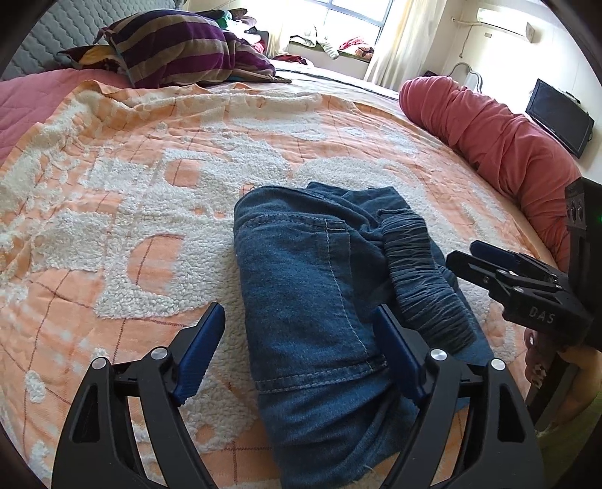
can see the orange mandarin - false
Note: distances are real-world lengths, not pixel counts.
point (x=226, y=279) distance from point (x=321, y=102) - 19.7 inches
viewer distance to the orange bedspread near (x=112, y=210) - 6.8 inches
